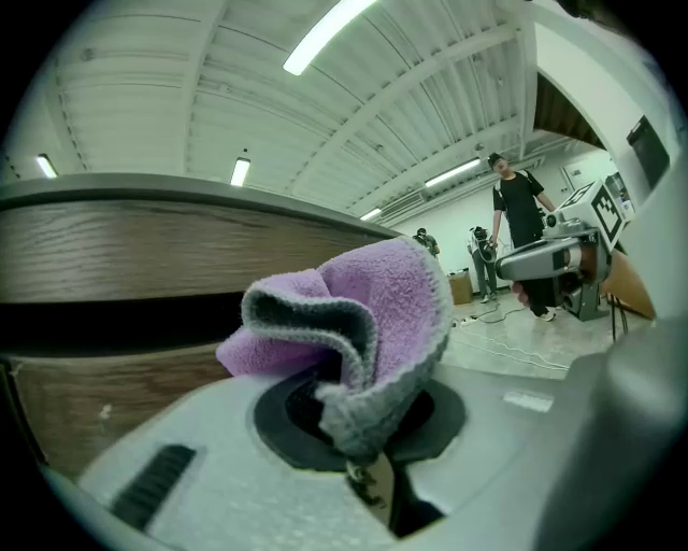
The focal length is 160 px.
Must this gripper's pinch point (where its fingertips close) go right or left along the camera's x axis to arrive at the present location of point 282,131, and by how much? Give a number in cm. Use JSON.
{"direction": "left", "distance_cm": 93.0}

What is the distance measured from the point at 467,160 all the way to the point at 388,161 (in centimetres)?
155.3

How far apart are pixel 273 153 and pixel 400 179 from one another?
8.421 ft

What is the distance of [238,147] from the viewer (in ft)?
5.654

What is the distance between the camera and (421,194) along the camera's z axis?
3696 millimetres

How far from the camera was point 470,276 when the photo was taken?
348.0 cm

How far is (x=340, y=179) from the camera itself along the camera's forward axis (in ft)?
9.956

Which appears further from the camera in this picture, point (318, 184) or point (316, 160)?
point (318, 184)

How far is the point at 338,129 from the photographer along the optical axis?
188.8 centimetres

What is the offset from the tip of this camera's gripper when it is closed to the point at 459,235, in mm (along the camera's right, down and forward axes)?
(2812, -992, 3551)

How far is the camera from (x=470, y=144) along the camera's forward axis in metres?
2.128

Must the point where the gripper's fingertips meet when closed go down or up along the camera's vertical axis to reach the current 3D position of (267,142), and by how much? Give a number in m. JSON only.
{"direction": "up", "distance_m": 1.904}

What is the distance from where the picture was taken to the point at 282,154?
6.923ft

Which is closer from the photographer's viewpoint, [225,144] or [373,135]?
[225,144]

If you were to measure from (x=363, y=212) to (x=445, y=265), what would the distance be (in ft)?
8.648

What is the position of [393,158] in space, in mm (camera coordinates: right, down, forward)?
(834, -2128, 2645)

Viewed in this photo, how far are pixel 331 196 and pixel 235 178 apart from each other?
2122 mm

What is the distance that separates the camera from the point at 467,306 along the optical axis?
8.971ft

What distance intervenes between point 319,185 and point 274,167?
102.0 centimetres

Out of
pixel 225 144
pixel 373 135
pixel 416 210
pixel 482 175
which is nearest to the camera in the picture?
pixel 225 144

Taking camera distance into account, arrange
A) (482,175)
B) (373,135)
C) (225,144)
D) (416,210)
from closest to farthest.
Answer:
(225,144)
(373,135)
(482,175)
(416,210)

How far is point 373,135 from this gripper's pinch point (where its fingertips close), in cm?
295.7

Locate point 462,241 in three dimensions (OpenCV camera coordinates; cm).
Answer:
(287.0, -76.4, 360.9)

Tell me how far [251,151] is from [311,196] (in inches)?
65.38

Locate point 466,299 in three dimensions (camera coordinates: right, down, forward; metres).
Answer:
(2.540, 0.613, 3.084)

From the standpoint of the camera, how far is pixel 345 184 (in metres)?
3.242

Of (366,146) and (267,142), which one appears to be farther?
(366,146)
